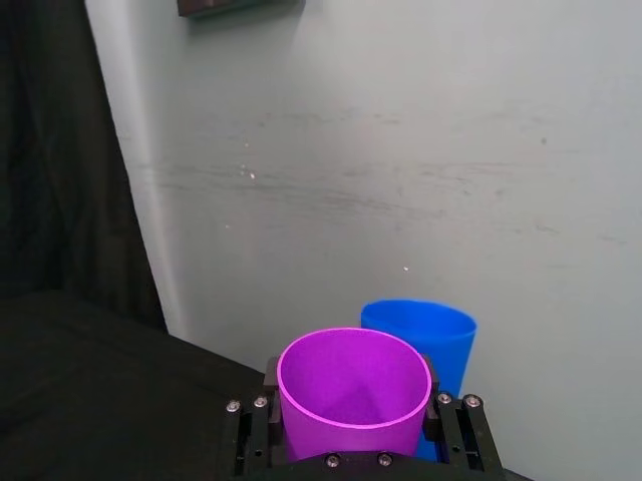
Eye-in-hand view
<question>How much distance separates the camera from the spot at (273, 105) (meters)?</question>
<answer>0.705 m</answer>
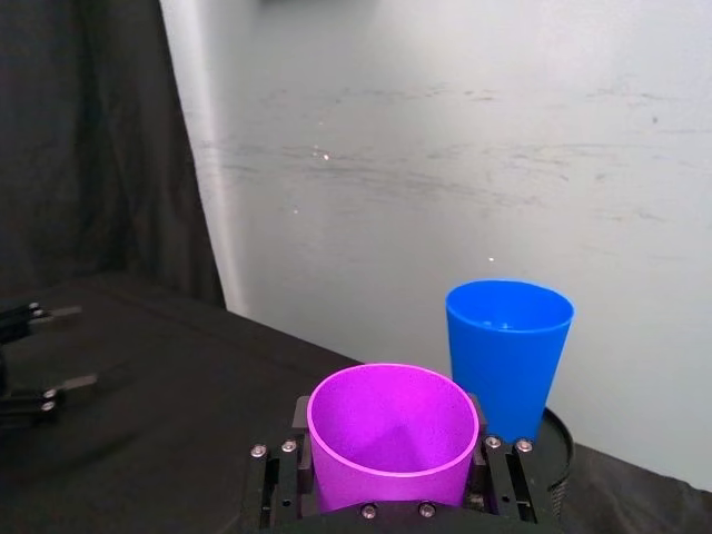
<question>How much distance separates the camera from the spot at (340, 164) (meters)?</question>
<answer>0.789 m</answer>
